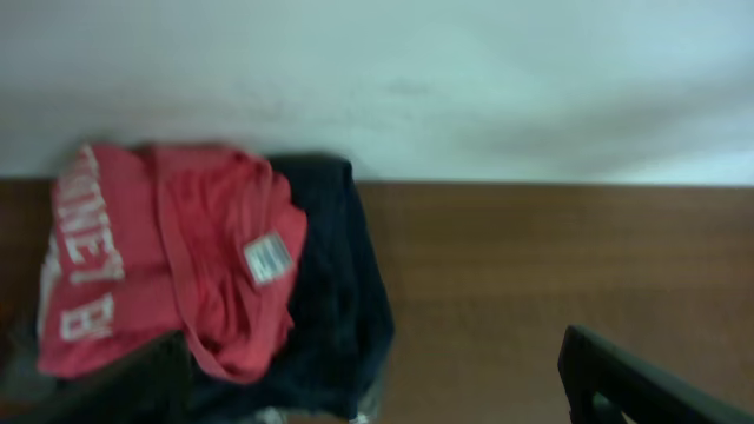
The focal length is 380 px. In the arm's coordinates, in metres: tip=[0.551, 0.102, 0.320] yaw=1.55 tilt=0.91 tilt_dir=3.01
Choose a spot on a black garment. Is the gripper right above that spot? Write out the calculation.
Black garment: at (321, 376)
Where the gripper would land: (331, 380)
Error right in the picture ≈ -0.009 m
Error up in the picture ≈ 0.003 m
Picture right, in the arm's axes = (cos(yaw), sin(yaw)) = (cos(1.55), sin(1.55)) = (0.021, 1.000)
Picture up, in the arm's axes = (-sin(yaw), cos(yaw)) = (-1.000, 0.021)
Move = error right × picture right + error up × picture up = -0.009 × (0.021, 1.000) + 0.003 × (-1.000, 0.021) = (-0.003, -0.009) m
Goal = tip + move = (0.551, 0.102) + (-0.003, -0.009) = (0.548, 0.093) m
Distance to move = √((-0.003)² + (-0.009)²) = 0.009 m
Lined up (within 0.02 m)? 0.009 < 0.02, so yes
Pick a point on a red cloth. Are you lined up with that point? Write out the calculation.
Red cloth: at (163, 210)
Where the gripper would land: (331, 380)
Error right in the picture ≈ -0.149 m
Error up in the picture ≈ 0.124 m
Picture right, in the arm's axes = (cos(yaw), sin(yaw)) = (cos(1.55), sin(1.55)) = (0.021, 1.000)
Picture up, in the arm's axes = (-sin(yaw), cos(yaw)) = (-1.000, 0.021)
Move = error right × picture right + error up × picture up = -0.149 × (0.021, 1.000) + 0.124 × (-1.000, 0.021) = (-0.127, -0.146) m
Goal = tip + move = (0.551, 0.102) + (-0.127, -0.146) = (0.424, -0.044) m
Distance to move = √((-0.127)² + (-0.146)²) = 0.194 m
Lined up (within 0.02 m)? 0.194 ≥ 0.02, so no
